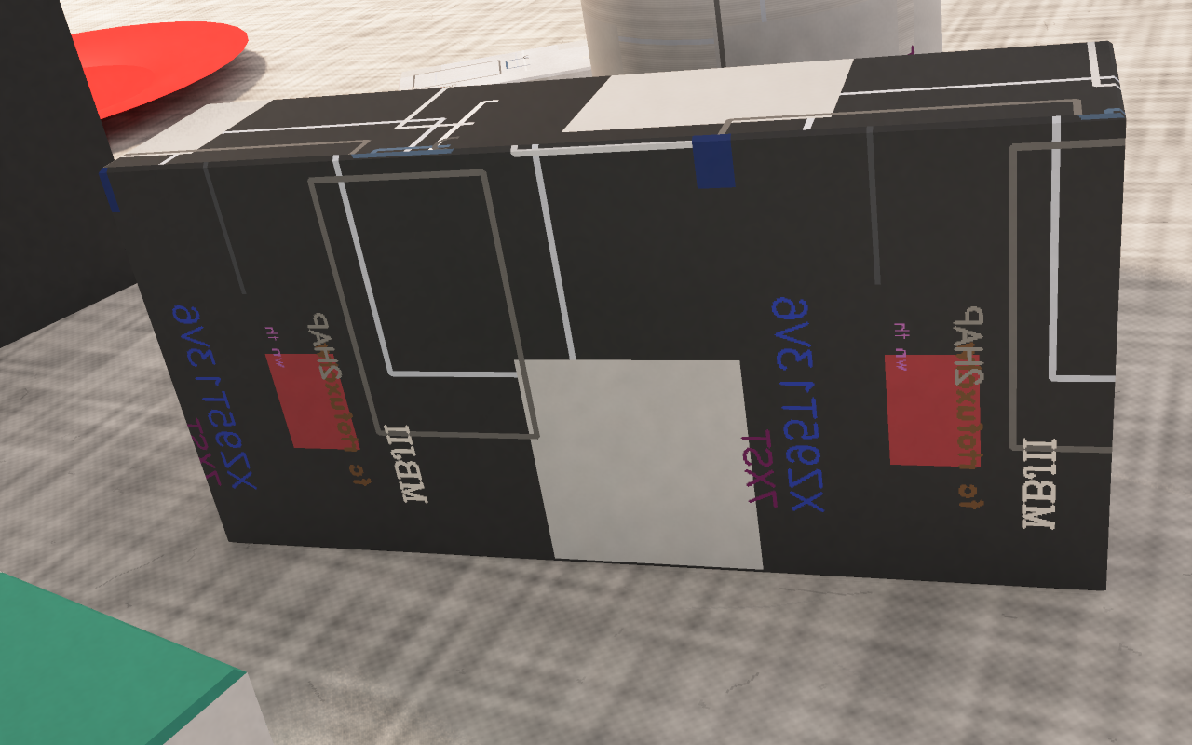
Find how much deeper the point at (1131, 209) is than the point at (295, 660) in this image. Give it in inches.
4.8 in
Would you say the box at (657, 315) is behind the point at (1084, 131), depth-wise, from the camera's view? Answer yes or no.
Yes
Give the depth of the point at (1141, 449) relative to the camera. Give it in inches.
10.4 in
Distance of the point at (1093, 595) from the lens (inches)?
9.0 in
